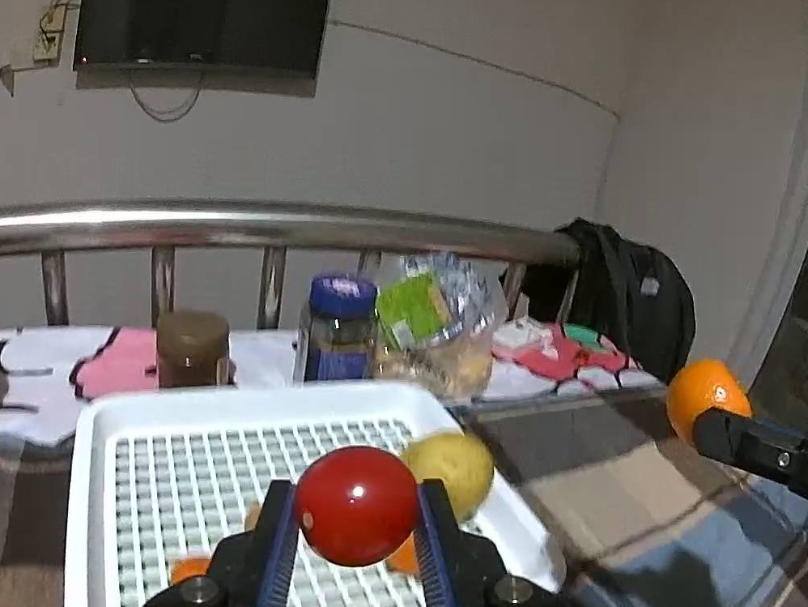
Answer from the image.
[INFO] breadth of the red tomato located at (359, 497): 3 cm
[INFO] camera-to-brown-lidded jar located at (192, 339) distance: 43 cm
